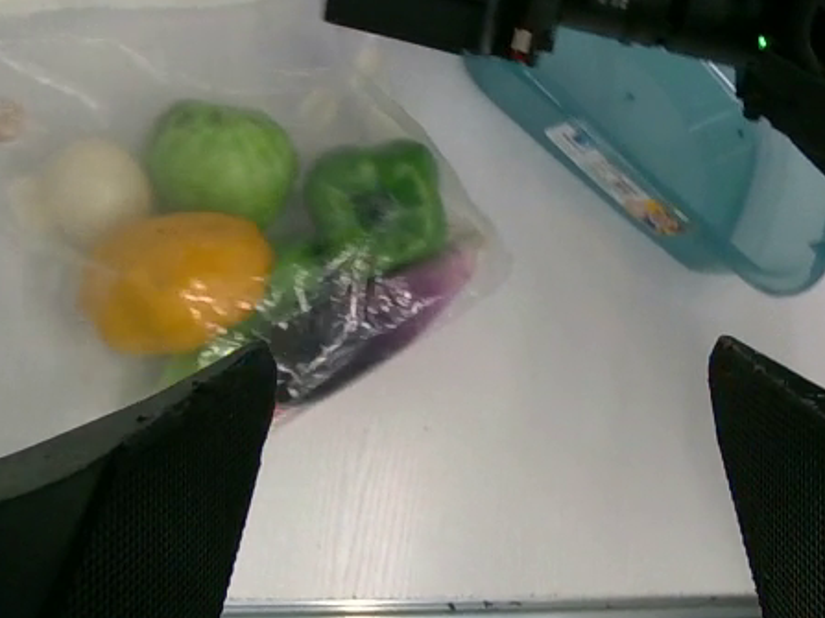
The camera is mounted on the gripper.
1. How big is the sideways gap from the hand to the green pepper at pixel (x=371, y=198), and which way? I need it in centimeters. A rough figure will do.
left: 6
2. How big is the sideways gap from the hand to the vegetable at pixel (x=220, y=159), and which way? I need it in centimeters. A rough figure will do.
left: 13
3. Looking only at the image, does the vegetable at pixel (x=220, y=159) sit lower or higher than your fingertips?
higher
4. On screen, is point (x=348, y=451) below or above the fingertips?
below
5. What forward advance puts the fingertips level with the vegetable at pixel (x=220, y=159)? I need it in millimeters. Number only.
180
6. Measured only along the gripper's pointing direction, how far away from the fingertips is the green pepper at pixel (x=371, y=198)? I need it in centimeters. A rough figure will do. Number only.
17
